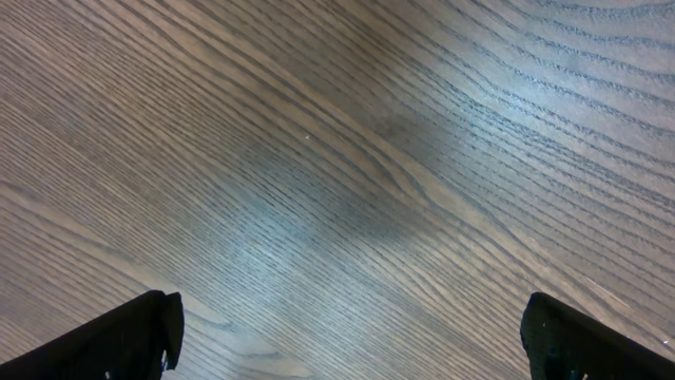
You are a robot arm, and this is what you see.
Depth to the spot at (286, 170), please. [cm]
19.4 cm from the camera.
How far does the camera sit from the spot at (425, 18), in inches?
The depth is 6.3 in.
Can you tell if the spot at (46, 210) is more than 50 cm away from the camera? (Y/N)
N.
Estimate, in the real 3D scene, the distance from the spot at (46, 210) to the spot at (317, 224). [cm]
~18.5 cm
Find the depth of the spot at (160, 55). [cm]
Roughly 18.3 cm.
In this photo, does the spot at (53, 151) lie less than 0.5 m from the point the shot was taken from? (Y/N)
Y.
